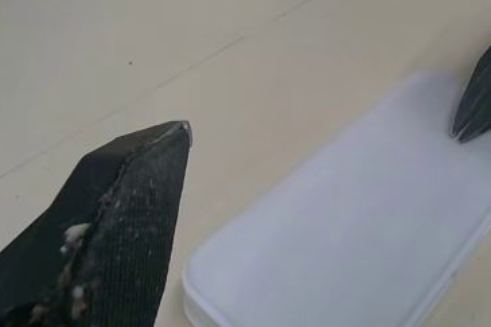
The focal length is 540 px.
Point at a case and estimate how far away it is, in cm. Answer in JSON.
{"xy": [370, 236], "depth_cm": 26.4}
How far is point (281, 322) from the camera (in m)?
0.228
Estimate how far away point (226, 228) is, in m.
0.254
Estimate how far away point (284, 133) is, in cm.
31.0
